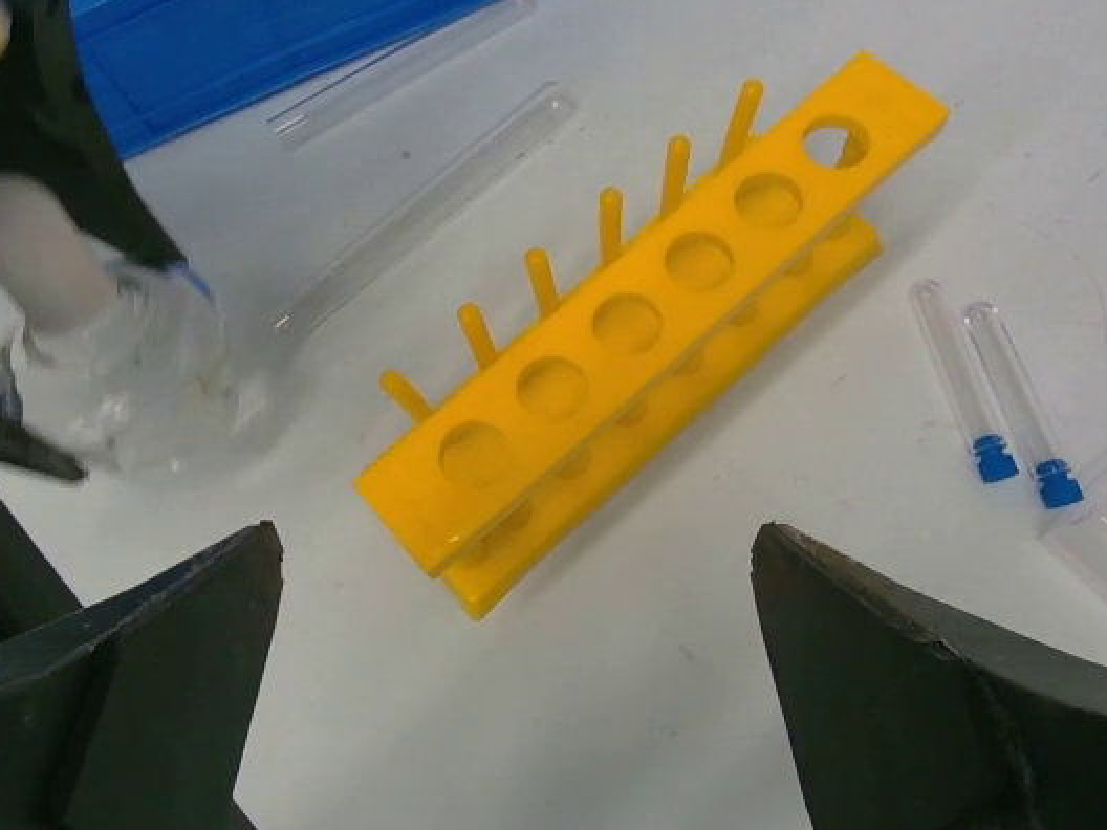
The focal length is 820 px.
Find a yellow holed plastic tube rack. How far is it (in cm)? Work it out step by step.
Position in the image: (500, 470)
Edge pixels: (394, 532), (895, 73)
Span in pixels = √((895 − 394)² + (532 − 73)²) = 679 px
Actual span ≈ 22.7 cm
Depth = focal length × actual span / span in pixels = 820 × 22.7 / 679 = 27.4 cm
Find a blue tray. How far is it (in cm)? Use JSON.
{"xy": [198, 30], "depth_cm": 37.4}
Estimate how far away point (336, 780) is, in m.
0.316
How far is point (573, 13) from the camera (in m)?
0.416
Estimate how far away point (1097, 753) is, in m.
0.060
